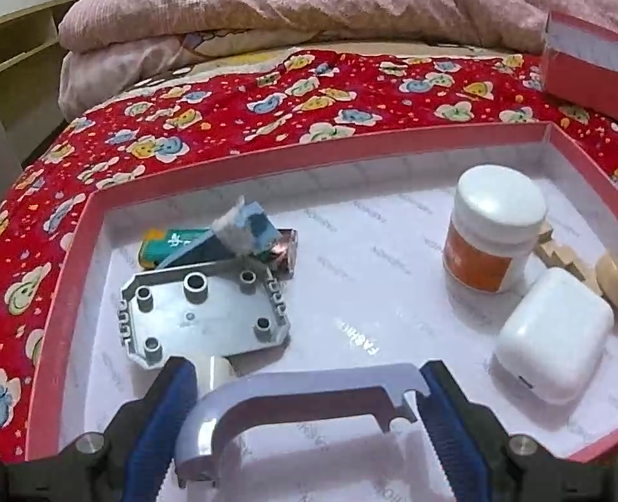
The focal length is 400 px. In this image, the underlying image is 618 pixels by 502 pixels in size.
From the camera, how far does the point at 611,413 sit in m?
0.119

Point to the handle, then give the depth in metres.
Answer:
(301, 412), 0.106 metres

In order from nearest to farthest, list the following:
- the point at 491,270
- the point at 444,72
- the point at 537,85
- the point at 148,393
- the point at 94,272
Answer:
the point at 148,393
the point at 491,270
the point at 94,272
the point at 537,85
the point at 444,72

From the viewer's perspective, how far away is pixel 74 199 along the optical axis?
0.246 metres

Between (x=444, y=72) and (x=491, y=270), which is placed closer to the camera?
(x=491, y=270)

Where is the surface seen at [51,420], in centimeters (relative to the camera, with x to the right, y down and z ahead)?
(-9.8, 6.4, 11.6)

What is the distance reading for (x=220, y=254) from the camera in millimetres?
169

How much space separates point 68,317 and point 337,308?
0.120 m

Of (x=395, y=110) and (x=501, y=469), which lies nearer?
(x=501, y=469)

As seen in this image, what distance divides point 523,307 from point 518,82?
361 millimetres

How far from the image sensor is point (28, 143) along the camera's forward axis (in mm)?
1401

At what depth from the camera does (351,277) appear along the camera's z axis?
179 mm

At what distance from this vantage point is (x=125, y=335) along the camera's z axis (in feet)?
0.454

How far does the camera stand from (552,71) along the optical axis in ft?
1.022

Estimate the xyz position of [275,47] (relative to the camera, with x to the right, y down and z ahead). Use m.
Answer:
(-0.056, -0.345, 0.606)

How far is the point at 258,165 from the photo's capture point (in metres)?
0.201

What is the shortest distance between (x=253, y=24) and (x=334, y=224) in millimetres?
530

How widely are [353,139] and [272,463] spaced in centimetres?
15.9
